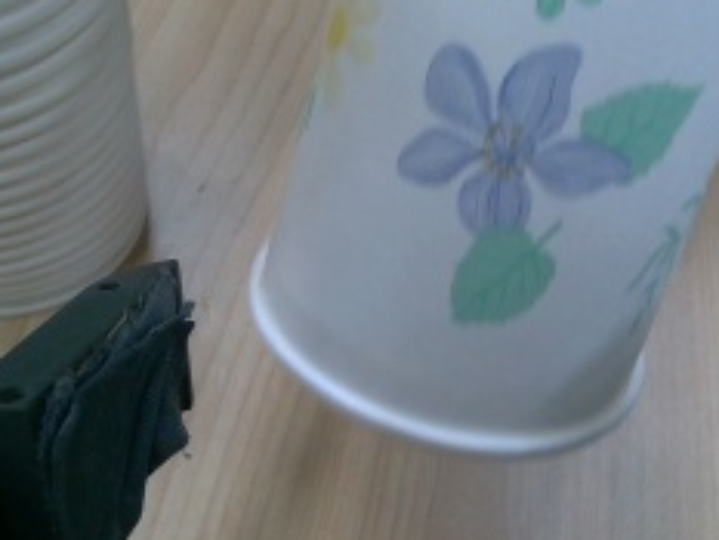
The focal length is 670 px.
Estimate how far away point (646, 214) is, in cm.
8.2
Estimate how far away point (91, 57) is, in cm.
12.3
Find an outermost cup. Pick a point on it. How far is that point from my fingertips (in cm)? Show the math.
Where the fingertips would meet: pixel (458, 325), depth ~ 11.2 cm
Outermost cup: pixel (544, 38), depth ~ 7.2 cm
Forward = object depth - fingertip depth = 7.2 - 11.2 = -4.0 cm
Right of the fingertips ~ 0.5 cm
Down from the fingertips ~ -3.3 cm
Straight-line distance = sqrt(forward**2 + right**2 + down**2) = sqrt((-4.0)**2 + 0.5**2 + (-3.3)**2) = 5.2 cm
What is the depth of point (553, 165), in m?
0.078
